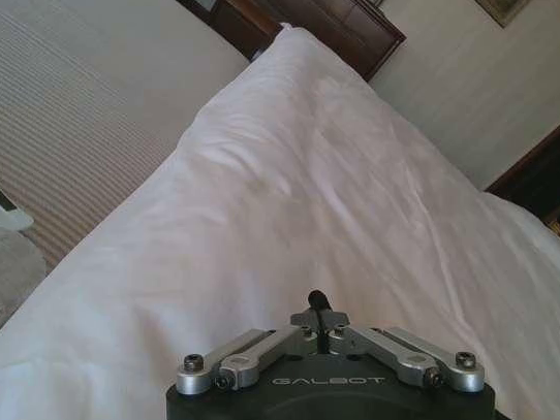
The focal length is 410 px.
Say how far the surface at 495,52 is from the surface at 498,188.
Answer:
1.13 metres
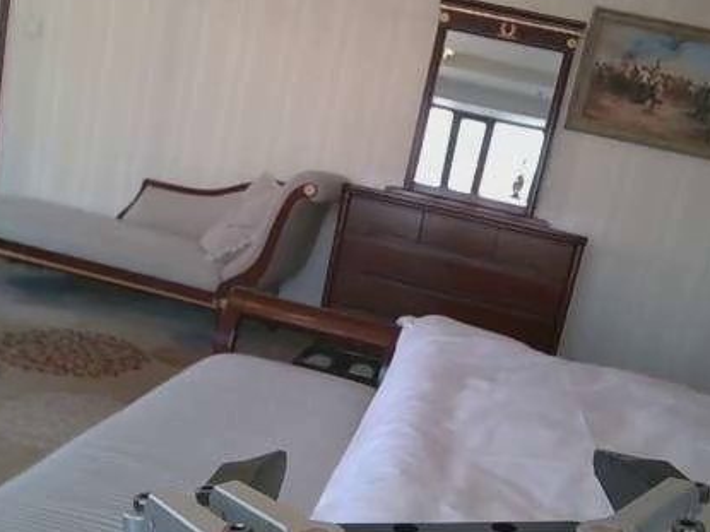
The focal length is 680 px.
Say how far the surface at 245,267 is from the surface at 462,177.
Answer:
1.24 metres
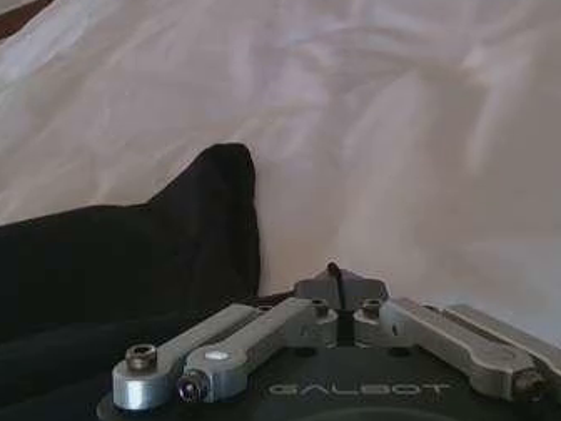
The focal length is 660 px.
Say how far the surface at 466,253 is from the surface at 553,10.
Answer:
0.22 metres
